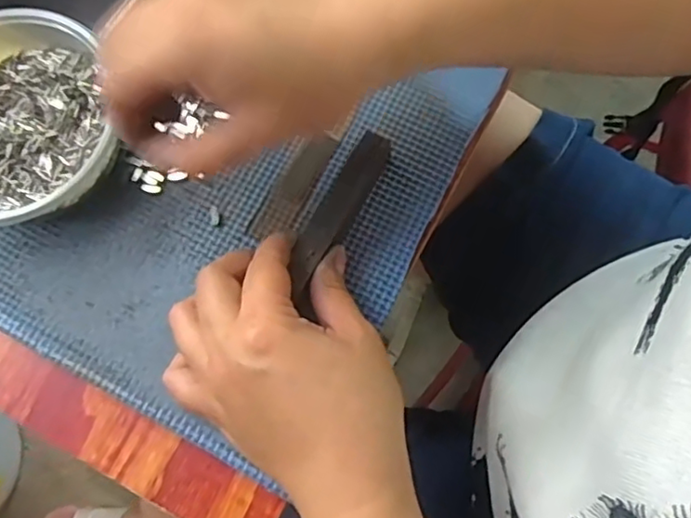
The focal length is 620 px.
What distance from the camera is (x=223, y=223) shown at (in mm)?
328

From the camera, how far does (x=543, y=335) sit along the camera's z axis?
1.255 ft

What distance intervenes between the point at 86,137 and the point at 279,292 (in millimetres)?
140

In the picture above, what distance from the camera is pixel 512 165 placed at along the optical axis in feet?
1.522

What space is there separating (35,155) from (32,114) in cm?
2.3

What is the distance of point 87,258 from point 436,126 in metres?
0.201

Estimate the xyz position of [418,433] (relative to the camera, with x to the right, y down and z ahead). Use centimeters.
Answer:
(6.0, 14.3, 50.8)

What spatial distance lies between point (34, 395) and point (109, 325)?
0.052 meters

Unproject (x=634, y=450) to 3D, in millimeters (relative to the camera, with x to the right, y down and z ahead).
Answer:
(101, 67, 217)

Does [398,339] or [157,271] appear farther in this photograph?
[398,339]

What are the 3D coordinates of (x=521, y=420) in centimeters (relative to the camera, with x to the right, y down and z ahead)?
(9.5, 8.8, 33.6)

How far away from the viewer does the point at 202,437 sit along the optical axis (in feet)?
0.981

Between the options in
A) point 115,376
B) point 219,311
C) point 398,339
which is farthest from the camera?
point 398,339

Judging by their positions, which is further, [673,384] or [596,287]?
[596,287]

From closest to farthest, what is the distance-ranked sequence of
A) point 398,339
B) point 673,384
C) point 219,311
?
point 673,384
point 219,311
point 398,339

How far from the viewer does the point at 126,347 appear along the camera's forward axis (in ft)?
1.026

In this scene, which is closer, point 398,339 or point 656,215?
point 656,215

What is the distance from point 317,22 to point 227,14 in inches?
1.29

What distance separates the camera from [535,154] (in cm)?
46.0

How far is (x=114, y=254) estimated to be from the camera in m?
0.326

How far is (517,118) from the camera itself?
1.514 feet

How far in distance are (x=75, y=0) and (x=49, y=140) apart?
0.321 feet

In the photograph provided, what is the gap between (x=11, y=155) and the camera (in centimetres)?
31.8
